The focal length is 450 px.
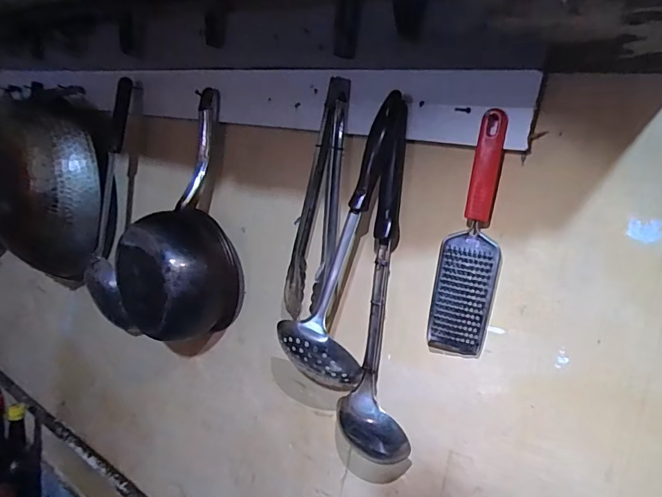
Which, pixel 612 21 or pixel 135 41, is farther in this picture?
pixel 135 41

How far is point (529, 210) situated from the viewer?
41.3cm

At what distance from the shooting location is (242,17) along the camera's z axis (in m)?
0.578

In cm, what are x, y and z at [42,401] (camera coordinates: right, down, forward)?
(-64.3, 34.1, 99.3)

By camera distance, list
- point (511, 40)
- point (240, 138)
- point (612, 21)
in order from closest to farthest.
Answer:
point (612, 21)
point (511, 40)
point (240, 138)

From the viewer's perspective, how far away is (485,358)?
0.442 meters

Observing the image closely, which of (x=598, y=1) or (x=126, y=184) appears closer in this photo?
(x=598, y=1)

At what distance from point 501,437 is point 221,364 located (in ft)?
1.331

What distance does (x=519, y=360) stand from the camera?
0.423 meters

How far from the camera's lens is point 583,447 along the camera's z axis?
0.396 metres

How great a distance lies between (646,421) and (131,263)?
1.984 feet

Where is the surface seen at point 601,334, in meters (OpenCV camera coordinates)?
(0.231, 0.073, 0.383)

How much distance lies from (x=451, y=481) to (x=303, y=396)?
0.646ft

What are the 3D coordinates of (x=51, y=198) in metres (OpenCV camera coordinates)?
(-0.456, -0.081, 0.728)

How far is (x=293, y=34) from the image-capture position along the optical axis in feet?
1.747

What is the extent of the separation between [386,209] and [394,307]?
110mm

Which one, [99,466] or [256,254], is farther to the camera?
[99,466]

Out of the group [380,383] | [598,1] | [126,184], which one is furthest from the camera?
[126,184]

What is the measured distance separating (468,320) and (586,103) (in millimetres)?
219

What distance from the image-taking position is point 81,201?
75.5 cm

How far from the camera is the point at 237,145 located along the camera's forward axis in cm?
63.0

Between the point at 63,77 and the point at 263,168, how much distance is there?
503 millimetres

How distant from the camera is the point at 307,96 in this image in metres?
0.538
